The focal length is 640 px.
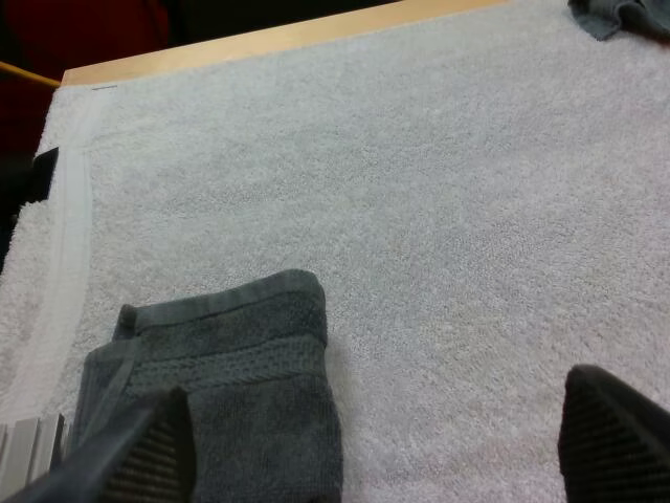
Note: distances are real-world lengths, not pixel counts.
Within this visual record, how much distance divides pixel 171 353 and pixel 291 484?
112 millimetres

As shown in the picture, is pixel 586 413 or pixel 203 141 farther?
pixel 203 141

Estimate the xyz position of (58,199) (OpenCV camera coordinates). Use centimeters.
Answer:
(-23.5, -5.1, 52.0)

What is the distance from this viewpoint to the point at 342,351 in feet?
1.259

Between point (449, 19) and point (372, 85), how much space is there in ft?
0.407

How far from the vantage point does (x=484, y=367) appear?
0.364 metres

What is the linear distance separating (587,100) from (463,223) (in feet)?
0.552

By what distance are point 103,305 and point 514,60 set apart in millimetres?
398

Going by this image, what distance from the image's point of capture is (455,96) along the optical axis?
0.544m

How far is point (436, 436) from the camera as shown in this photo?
34.0cm

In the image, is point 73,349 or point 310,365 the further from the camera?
point 73,349

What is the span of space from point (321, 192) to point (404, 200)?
0.212 ft

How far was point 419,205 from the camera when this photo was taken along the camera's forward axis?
0.461 meters

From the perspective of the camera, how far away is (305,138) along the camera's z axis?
21.02 inches

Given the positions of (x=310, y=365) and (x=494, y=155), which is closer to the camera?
(x=310, y=365)

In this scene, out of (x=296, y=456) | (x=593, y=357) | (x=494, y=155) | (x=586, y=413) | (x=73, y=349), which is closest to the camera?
(x=586, y=413)

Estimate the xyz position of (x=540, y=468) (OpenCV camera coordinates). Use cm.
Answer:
(9.6, 10.3, 32.1)

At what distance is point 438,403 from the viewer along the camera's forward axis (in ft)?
1.155

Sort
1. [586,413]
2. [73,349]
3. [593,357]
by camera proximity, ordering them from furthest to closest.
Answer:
[73,349], [593,357], [586,413]

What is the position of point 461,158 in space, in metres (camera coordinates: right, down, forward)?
(0.086, -0.080, 0.490)

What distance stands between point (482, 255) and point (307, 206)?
0.136m

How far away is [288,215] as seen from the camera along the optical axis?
0.473 meters

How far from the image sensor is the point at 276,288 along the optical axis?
370mm
